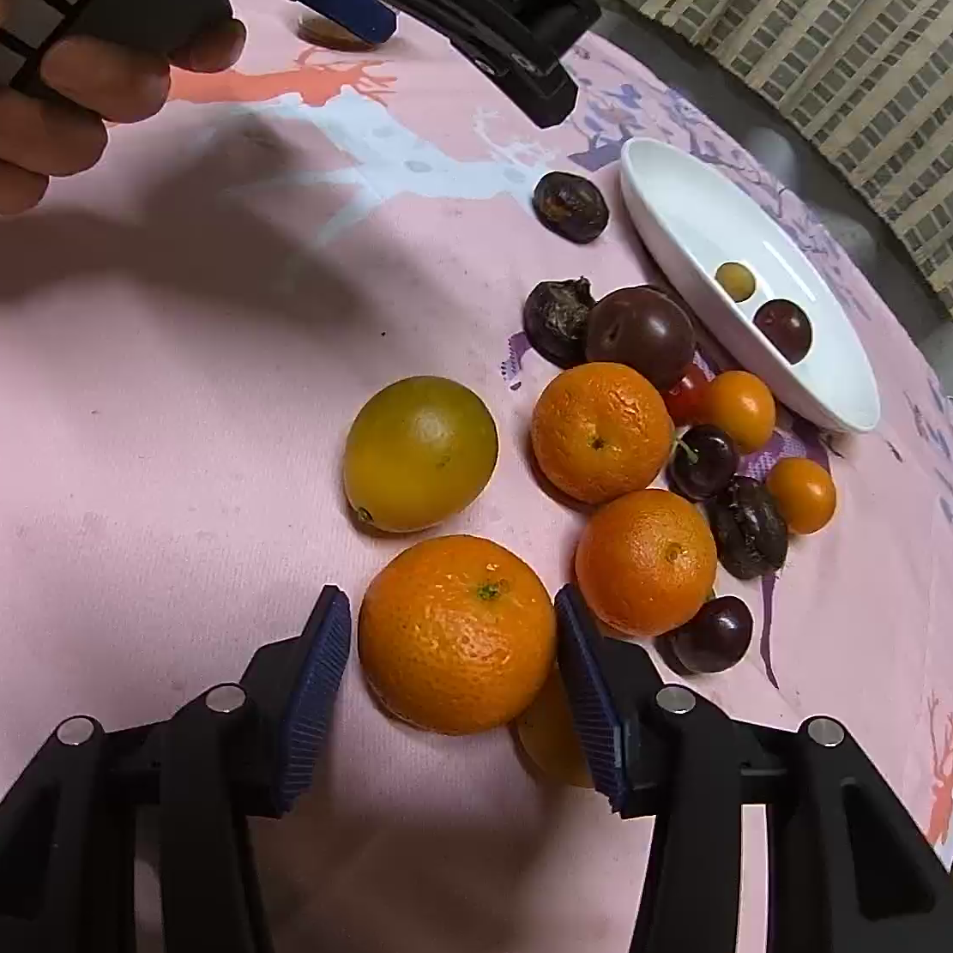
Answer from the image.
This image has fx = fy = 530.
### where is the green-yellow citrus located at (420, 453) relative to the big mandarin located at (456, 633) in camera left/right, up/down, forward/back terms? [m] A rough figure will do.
left: 0.01 m, up: 0.04 m, forward: 0.02 m

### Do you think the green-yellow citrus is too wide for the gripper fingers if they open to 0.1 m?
no

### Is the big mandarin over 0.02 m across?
yes

